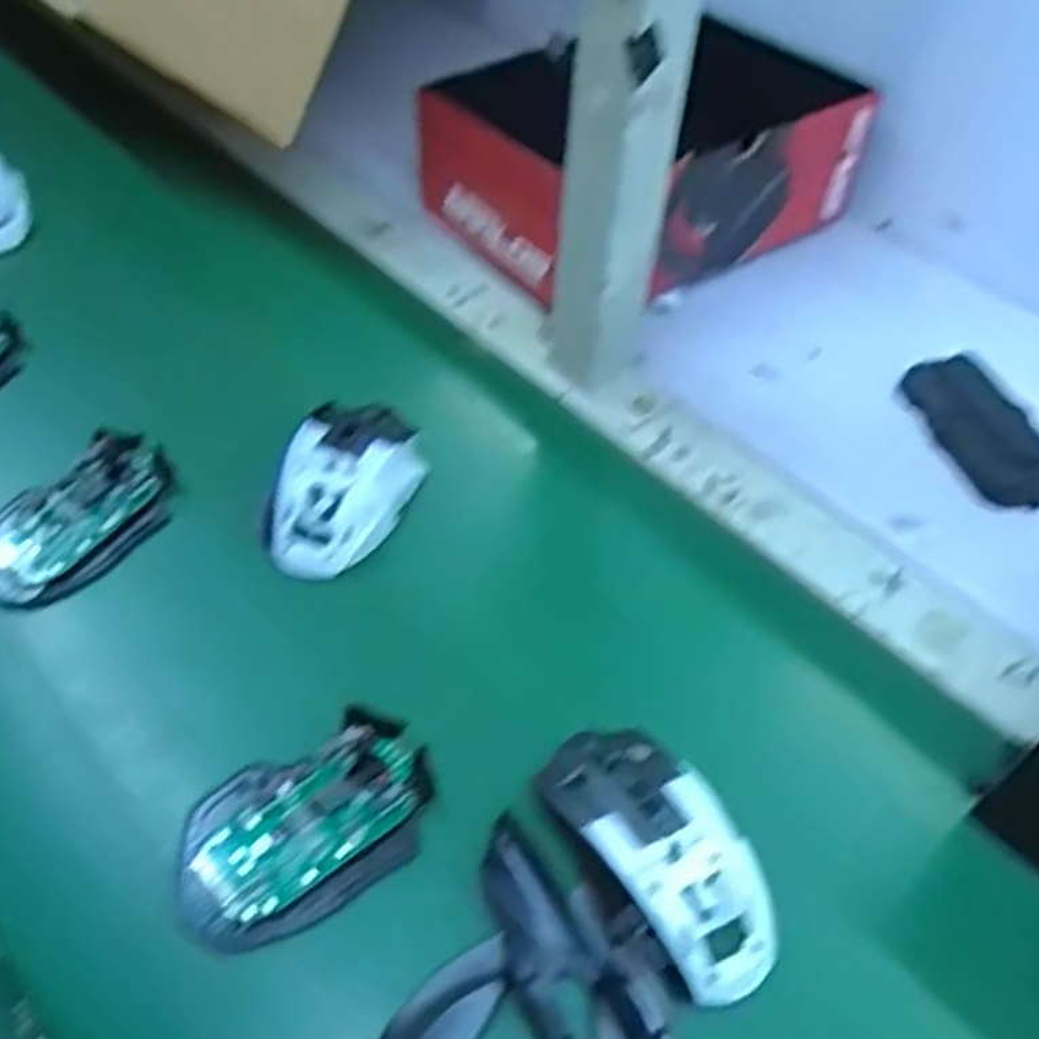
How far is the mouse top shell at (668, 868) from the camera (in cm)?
40.4
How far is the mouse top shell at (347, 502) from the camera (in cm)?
53.7
